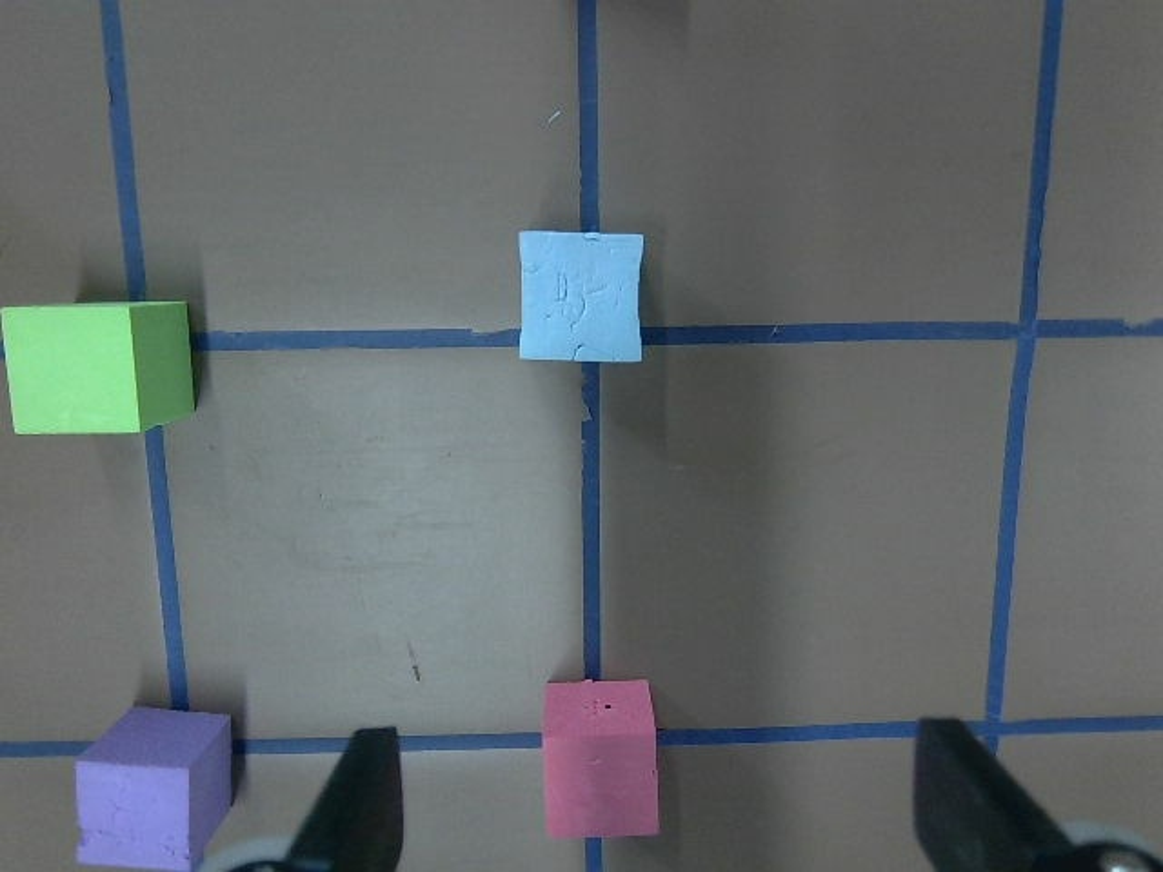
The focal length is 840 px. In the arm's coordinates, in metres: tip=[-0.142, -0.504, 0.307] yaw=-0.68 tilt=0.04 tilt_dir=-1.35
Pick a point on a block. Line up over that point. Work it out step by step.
Block: pixel (95, 367)
Spot straight below the gripper: (596, 466)
Error right in the image: about -0.234 m
Error up in the image: about 0.063 m
Image right, in the arm's axes = (cos(yaw), sin(yaw)) = (cos(-0.68), sin(-0.68)) = (0.778, -0.629)
Image up, in the arm's axes = (-sin(yaw), cos(yaw)) = (0.629, 0.778)
Move = error right * image right + error up * image up = -0.234 * (0.778, -0.629) + 0.063 * (0.629, 0.778) = (-0.142, 0.196) m
Target = tip + move = (-0.142, -0.504) + (-0.142, 0.196) = (-0.284, -0.308) m
Length of the move = sqrt((-0.142)^2 + 0.196^2) = 0.242 m
Lined up already (within 0.02 m)? 0.242 >= 0.02, so no
